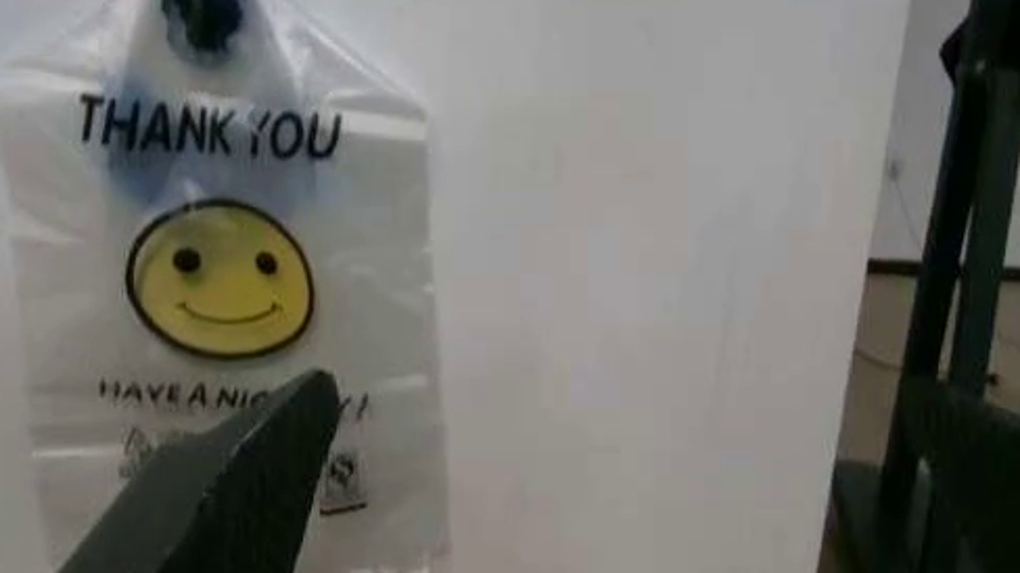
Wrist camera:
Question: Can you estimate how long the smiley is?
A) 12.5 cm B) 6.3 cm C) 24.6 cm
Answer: A

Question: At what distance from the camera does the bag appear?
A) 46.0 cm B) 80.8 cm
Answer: A

